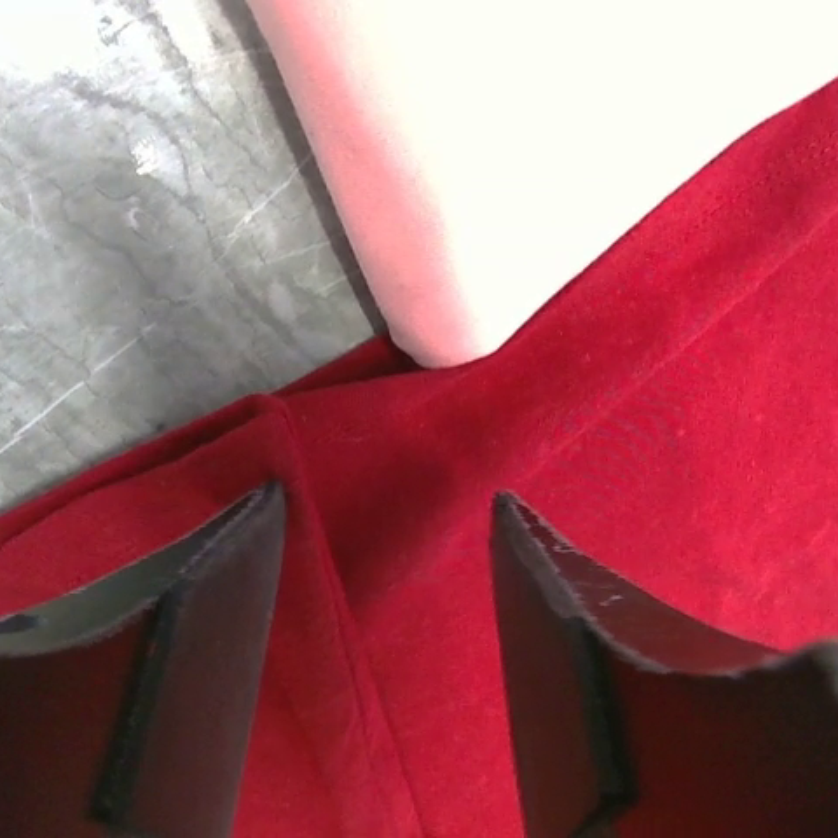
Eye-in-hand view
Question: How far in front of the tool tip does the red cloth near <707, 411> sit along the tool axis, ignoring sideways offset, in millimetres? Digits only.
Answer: 70

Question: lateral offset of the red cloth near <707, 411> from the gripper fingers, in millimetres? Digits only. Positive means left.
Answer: -105

